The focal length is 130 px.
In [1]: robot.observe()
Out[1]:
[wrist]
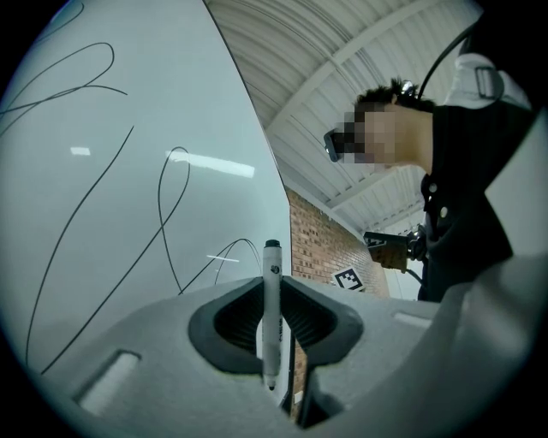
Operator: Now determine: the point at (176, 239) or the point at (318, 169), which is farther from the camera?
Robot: the point at (318, 169)
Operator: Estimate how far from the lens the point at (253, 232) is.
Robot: about 0.8 feet
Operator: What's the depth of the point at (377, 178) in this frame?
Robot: about 6.1 feet
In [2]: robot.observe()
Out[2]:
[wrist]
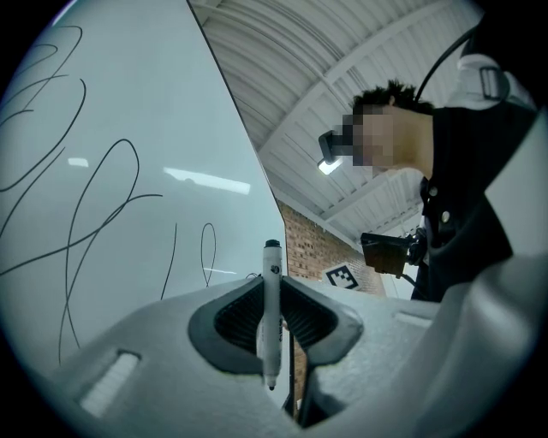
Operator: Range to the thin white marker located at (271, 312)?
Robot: about 0.3 feet
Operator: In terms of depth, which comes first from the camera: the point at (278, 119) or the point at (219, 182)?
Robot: the point at (219, 182)
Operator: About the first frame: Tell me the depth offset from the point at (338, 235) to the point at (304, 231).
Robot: about -2.2 feet
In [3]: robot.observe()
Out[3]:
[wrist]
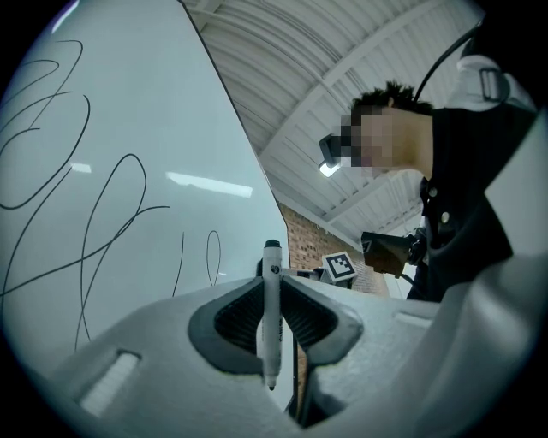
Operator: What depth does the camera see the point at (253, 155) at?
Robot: about 1.4 feet
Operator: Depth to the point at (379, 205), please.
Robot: about 7.9 feet
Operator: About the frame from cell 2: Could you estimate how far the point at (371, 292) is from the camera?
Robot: about 8.8 feet
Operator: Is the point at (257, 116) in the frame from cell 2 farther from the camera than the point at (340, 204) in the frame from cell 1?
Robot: nope
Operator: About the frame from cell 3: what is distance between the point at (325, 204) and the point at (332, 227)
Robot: about 1.9 feet
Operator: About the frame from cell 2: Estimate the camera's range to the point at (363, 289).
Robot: about 7.7 feet
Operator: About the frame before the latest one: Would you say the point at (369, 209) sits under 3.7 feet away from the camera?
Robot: nope
